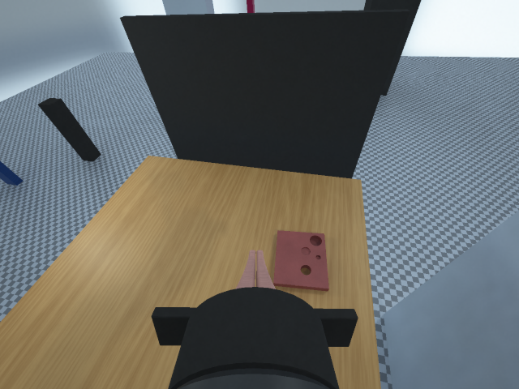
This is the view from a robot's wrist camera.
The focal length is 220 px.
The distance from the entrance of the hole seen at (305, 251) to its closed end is 0.4 centimeters.
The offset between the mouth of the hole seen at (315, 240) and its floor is 1.0 centimeters.
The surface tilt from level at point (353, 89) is 90 deg.
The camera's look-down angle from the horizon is 48 deg.
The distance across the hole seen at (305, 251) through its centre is 1.7 centimeters.
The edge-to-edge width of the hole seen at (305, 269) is 1.8 centimeters.
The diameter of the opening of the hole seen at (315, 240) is 2.3 centimeters.
